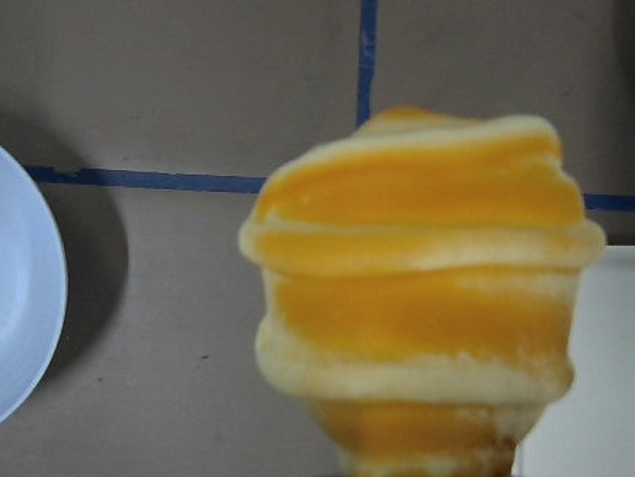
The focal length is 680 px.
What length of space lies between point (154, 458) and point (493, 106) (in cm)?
30.6

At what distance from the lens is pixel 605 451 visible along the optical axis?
425 mm

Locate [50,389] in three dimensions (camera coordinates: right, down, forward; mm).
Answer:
(-167, 94, 439)

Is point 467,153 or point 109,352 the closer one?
point 467,153

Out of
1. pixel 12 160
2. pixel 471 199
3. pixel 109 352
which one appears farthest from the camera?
pixel 109 352

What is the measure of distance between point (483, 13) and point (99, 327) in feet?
1.006

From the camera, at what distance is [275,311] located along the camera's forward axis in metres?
0.118

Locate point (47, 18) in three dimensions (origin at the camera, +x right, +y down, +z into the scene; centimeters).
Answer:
(-16.4, -13.4, 41.4)

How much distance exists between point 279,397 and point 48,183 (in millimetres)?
195

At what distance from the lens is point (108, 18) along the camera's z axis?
1.352ft

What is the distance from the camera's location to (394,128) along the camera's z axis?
119 mm

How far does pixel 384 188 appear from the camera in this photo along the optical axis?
0.113m

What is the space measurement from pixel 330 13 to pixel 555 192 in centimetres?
32.5

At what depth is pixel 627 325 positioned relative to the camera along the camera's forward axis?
0.416 meters

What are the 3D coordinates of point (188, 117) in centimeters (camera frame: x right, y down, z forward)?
(-7.9, -7.5, 41.7)

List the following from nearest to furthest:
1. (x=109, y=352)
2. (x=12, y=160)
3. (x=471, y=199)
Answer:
(x=471, y=199) → (x=12, y=160) → (x=109, y=352)

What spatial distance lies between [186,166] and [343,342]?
1.076 feet

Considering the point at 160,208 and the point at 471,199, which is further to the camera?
the point at 160,208

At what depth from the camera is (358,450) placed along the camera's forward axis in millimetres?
113

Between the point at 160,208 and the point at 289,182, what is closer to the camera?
the point at 289,182

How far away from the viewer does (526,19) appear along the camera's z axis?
1.319 ft

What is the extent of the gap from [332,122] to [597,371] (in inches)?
8.96

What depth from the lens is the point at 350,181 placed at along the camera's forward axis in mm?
115
